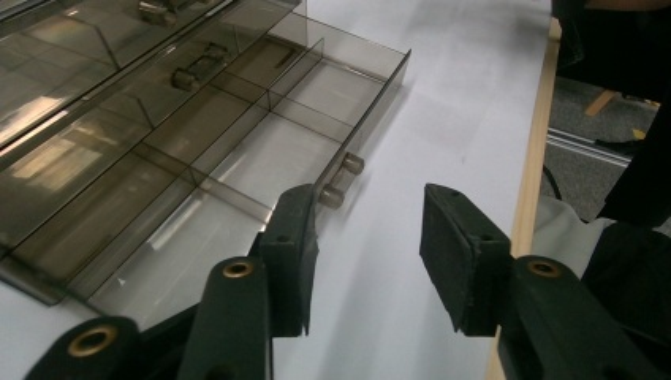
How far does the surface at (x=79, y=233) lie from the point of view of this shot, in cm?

16.5 centimetres.

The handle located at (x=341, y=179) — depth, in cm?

18.5 centimetres.

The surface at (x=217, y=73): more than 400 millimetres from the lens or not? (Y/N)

N.

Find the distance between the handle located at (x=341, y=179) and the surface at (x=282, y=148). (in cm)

5.1 centimetres.

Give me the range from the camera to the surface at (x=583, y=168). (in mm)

1177 millimetres.

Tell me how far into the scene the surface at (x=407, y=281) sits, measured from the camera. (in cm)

17.2 centimetres.

